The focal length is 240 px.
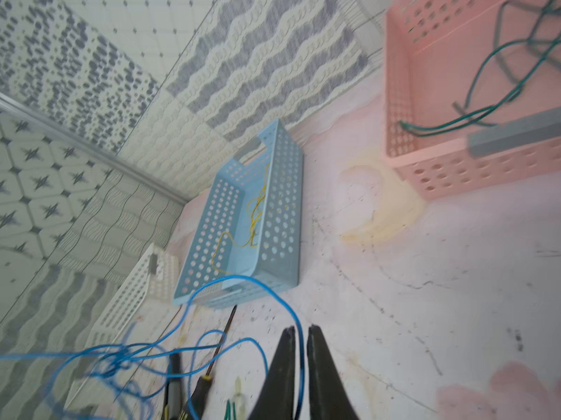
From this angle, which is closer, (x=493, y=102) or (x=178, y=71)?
(x=493, y=102)

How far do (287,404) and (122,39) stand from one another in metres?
0.683

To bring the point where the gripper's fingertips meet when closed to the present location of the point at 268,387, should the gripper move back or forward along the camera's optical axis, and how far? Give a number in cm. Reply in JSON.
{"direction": "back", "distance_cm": 3.0}

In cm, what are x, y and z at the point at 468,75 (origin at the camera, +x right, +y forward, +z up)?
(23.4, 27.1, 15.5)

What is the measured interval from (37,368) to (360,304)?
800mm

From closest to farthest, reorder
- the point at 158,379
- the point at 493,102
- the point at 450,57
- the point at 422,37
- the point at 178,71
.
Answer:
1. the point at 493,102
2. the point at 450,57
3. the point at 422,37
4. the point at 158,379
5. the point at 178,71

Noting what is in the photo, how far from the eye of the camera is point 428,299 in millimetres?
203

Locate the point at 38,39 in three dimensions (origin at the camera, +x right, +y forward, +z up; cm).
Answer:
(-53.4, 55.6, 35.4)

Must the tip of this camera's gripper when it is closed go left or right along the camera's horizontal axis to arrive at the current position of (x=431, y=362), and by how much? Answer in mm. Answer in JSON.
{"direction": "right", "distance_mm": 114}

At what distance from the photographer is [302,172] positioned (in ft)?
1.450

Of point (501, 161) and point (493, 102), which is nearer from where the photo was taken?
point (501, 161)

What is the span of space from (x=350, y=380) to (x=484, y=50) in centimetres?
38.8

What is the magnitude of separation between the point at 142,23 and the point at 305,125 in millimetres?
375

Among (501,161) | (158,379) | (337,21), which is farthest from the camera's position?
(158,379)

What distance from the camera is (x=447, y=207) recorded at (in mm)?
226

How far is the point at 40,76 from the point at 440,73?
89.7cm

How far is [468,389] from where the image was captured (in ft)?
0.527

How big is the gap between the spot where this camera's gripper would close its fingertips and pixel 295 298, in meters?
0.231

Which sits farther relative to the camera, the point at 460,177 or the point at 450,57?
the point at 450,57

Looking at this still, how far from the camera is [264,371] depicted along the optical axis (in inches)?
11.83

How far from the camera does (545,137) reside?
0.443ft

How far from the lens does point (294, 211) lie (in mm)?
373

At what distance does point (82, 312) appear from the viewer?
2.277ft

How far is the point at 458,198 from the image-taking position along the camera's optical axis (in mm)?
222

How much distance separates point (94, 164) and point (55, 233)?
0.230 m

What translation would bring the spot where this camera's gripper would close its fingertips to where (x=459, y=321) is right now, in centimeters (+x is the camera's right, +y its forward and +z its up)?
(13.6, 8.5, -3.5)

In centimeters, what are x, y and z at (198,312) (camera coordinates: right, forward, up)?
(-15.9, 48.4, -18.9)
